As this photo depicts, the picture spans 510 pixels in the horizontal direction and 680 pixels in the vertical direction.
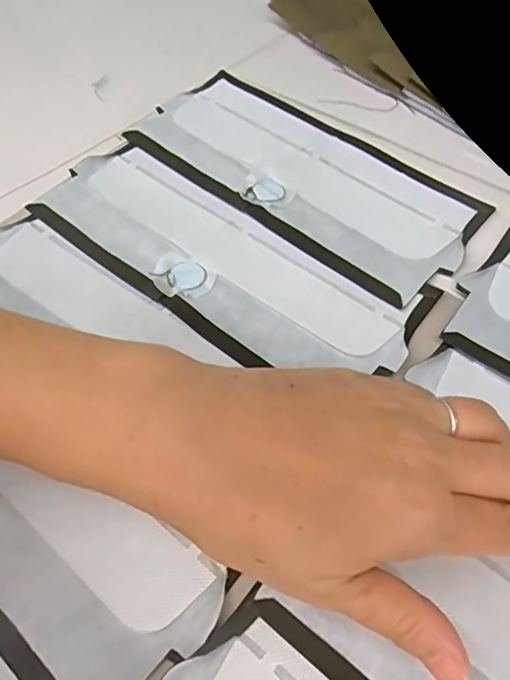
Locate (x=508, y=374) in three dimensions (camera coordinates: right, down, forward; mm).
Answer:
(129, 17, 265)

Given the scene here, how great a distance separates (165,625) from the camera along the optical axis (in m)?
0.21

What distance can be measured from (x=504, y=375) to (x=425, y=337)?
4.3cm

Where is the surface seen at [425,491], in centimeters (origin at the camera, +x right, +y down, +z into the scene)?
(5.6, 5.0, 17.3)

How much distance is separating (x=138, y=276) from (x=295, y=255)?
94mm

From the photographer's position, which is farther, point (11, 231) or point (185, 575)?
point (11, 231)

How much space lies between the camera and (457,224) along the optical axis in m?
0.32

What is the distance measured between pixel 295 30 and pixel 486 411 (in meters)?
0.43

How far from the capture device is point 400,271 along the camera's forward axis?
30.2cm

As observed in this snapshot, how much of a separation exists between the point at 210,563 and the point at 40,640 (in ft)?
0.23

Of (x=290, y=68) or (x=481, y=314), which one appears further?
(x=290, y=68)

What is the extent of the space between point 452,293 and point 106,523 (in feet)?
0.71

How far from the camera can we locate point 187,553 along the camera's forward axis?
0.734 ft

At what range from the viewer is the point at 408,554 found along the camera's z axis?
0.569 ft

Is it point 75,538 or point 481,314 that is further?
point 481,314

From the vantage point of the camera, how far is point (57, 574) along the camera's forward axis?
220 mm

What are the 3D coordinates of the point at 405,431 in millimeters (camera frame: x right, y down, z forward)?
(51, 31, 178)

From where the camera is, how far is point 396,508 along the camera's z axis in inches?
6.67

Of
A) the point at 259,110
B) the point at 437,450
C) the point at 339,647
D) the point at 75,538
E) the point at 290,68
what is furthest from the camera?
the point at 290,68

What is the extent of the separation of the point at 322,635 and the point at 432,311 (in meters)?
0.17

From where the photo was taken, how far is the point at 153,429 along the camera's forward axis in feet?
0.53

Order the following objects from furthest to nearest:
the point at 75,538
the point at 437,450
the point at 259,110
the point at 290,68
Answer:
1. the point at 290,68
2. the point at 259,110
3. the point at 75,538
4. the point at 437,450

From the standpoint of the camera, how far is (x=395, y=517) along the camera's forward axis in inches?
6.67
